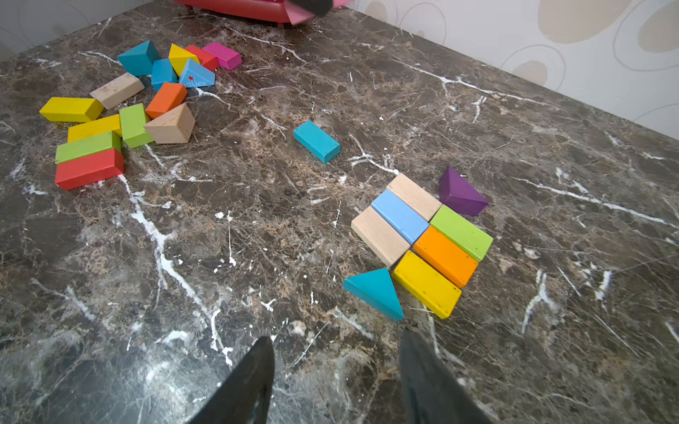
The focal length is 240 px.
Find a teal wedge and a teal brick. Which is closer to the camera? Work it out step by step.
Teal wedge: at (374, 292), depth: about 20.6 cm
Teal brick: at (317, 142), depth: about 30.7 cm
Comparison: 20.6 < 30.7
Closer: teal wedge
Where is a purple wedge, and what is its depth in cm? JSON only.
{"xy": [460, 194], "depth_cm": 25.9}
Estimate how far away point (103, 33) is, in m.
0.439
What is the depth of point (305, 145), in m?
0.317
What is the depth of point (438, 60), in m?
0.432
